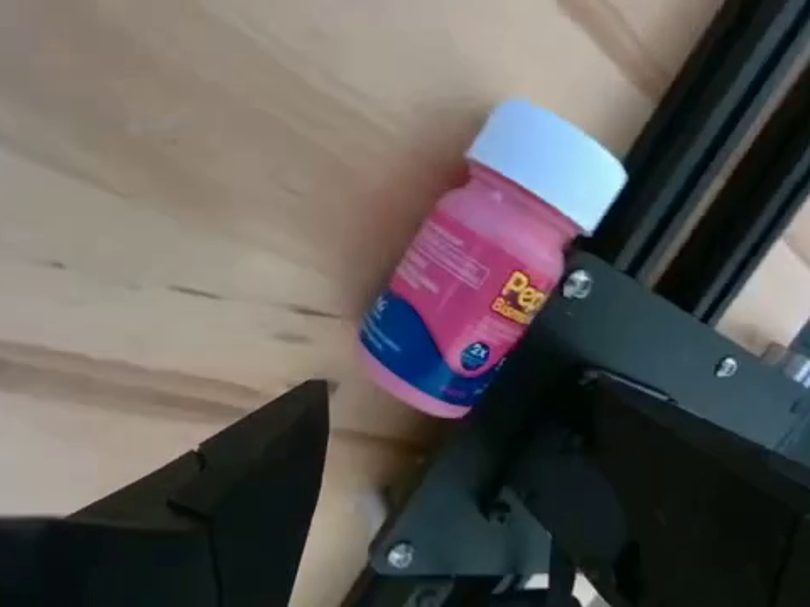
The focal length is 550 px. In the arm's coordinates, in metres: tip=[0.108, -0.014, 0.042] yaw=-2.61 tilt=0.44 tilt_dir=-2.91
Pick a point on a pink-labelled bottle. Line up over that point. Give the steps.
Pink-labelled bottle: pixel (476, 277)
Going straight down, the gripper lands at: (401, 319)
Offset right in the picture ≈ 0.017 m
Offset up in the picture ≈ 0.012 m
Picture right, in the arm's axes = (cos(yaw), sin(yaw)) = (cos(-2.61), sin(-2.61)) = (-0.862, -0.507)
Picture up, in the arm's axes = (-sin(yaw), cos(yaw)) = (0.507, -0.862)
Move = offset right × picture right + offset up × picture up = 0.017 × (-0.862, -0.507) + 0.012 × (0.507, -0.862) = (-0.009, -0.019) m
New position = tip + move = (0.108, -0.014) + (-0.009, -0.019) = (0.099, -0.033) m
Length of the move = √((-0.009)² + (-0.019)²) = 0.021 m
Lined up before the move (within 0.02 m)? 0.021 ≥ 0.02, so no
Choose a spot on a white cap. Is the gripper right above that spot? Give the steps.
White cap: pixel (532, 145)
Going straight down, the gripper lands at: (401, 319)
Offset right in the picture ≈ 0.033 m
Offset up in the picture ≈ 0.041 m
Picture right, in the arm's axes = (cos(yaw), sin(yaw)) = (cos(-2.61), sin(-2.61)) = (-0.862, -0.507)
Picture up, in the arm's axes = (-sin(yaw), cos(yaw)) = (0.507, -0.862)
Move = offset right × picture right + offset up × picture up = 0.033 × (-0.862, -0.507) + 0.041 × (0.507, -0.862) = (-0.008, -0.052) m
New position = tip + move = (0.108, -0.014) + (-0.008, -0.052) = (0.100, -0.066) m
Length of the move = √((-0.008)² + (-0.052)²) = 0.053 m
Lined up (within 0.02 m)? 0.053 ≥ 0.02, so no
